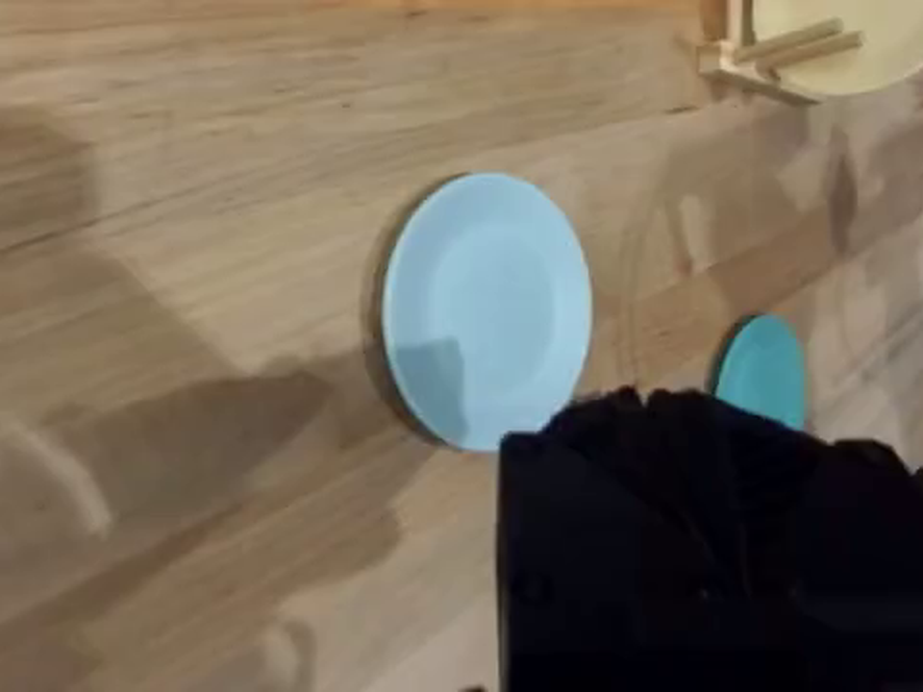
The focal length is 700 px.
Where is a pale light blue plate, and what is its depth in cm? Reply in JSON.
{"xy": [485, 296], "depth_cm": 29.3}
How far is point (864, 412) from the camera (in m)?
0.579
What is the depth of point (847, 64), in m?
0.375
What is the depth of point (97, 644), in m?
0.203
